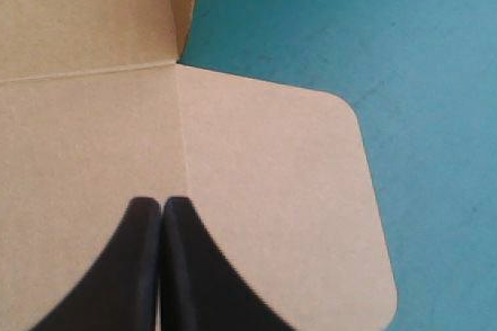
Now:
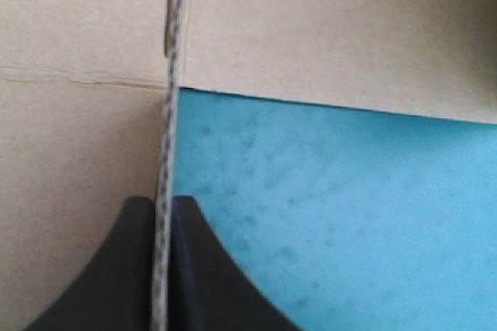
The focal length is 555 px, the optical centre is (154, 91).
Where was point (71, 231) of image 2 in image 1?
out of view
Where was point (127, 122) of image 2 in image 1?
out of view
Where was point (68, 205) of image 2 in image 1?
out of view
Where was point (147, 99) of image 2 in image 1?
out of view
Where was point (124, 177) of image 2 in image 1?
out of view
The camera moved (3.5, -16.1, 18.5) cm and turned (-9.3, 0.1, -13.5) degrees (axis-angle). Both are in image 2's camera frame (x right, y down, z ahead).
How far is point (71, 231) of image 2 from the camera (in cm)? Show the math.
Match in image 1: out of view, so can't triangulate
Depth by eye: about 16.5 cm
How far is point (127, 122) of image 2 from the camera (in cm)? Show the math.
Match in image 1: out of view, so can't triangulate
Depth by eye: about 17.1 cm
